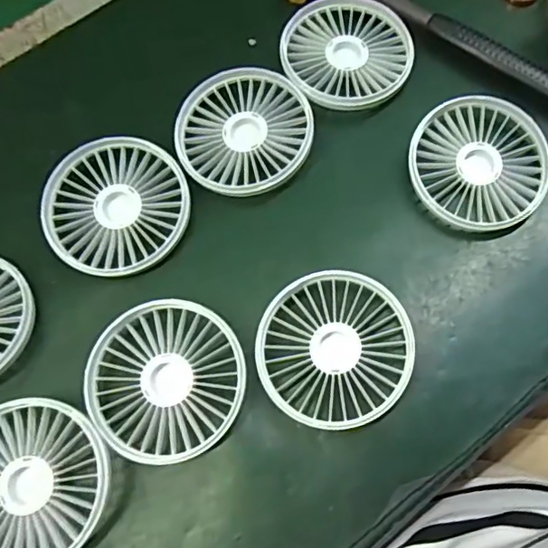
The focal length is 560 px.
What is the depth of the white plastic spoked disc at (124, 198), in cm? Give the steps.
Opposite edges: (40, 206), (190, 206)
True size ≈ 9.3 cm
Size in the image = 190 − 40 = 150 px
Depth = focal length × true size ÷ size in the image = 560 × 9.3 ÷ 150 = 34.7 cm
